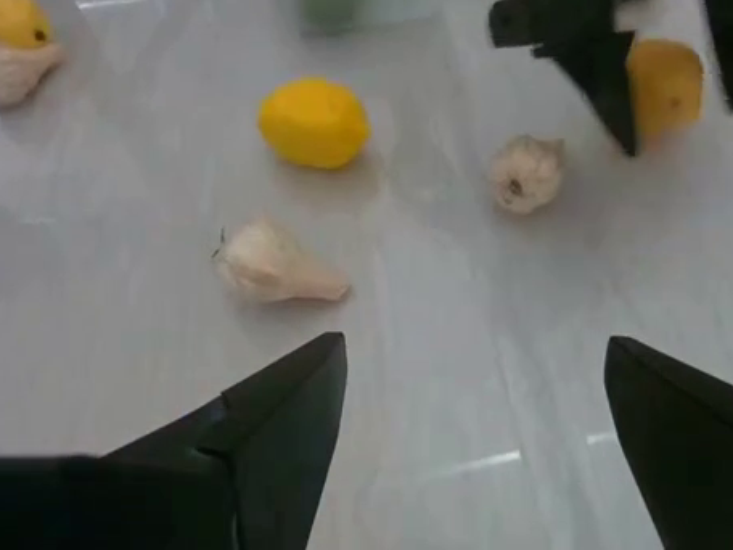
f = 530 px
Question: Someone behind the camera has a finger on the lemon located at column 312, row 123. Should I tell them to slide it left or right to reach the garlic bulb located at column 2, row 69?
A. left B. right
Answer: A. left

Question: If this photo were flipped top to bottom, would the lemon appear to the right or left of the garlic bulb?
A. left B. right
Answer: B. right

